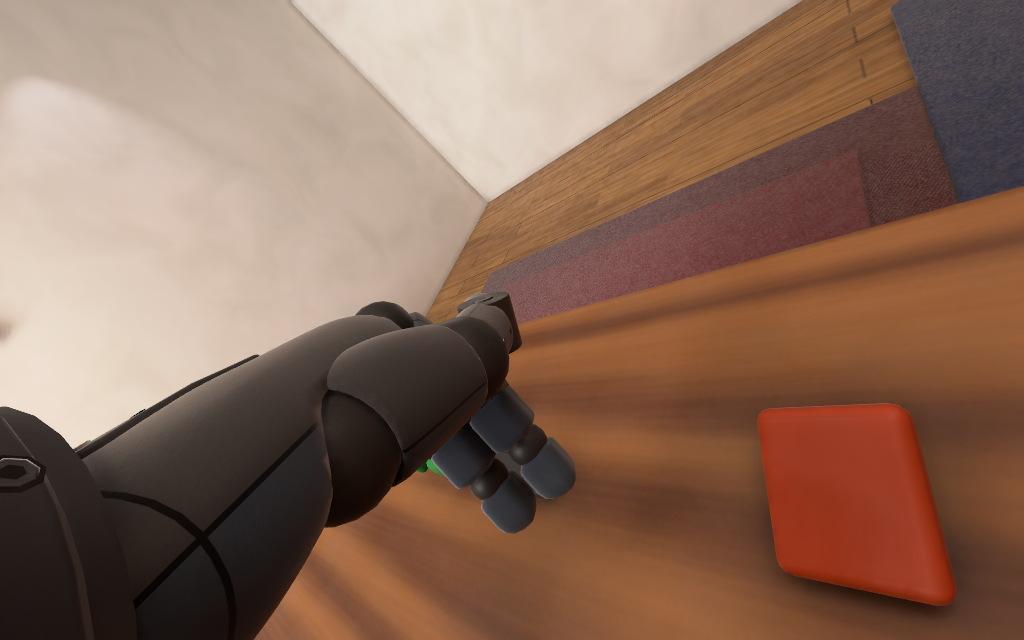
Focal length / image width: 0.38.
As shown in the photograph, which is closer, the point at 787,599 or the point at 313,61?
the point at 787,599

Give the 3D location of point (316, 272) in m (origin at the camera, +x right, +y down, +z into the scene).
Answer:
(-1.217, -0.296, 2.537)

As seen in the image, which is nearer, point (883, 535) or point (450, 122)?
point (883, 535)

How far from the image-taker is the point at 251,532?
4.7 centimetres

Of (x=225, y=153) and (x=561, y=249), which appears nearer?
(x=561, y=249)

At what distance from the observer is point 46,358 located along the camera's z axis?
1726mm

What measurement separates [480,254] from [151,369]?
1.949 meters

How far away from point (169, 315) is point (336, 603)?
7.802 ft

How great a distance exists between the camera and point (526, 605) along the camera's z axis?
170 mm

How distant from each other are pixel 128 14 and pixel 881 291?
3.348 m

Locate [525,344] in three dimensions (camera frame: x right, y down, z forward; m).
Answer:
(0.010, 0.017, 0.291)

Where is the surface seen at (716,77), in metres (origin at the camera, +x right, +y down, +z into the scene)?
(1.040, -1.234, 2.074)

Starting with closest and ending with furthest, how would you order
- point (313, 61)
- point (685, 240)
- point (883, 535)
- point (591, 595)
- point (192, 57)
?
point (883, 535) < point (591, 595) < point (685, 240) < point (192, 57) < point (313, 61)

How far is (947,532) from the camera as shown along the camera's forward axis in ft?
0.335

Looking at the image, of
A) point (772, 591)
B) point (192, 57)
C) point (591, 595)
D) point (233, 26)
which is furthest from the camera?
point (233, 26)

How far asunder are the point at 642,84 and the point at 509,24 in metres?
0.872

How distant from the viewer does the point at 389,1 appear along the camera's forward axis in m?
2.553

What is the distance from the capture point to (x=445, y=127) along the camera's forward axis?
3.168m

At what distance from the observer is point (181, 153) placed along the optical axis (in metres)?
2.187

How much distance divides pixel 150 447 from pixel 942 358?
0.188 metres

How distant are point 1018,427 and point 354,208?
3.047 metres

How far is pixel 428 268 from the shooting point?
3.096m

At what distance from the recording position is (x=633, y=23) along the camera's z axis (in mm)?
2222
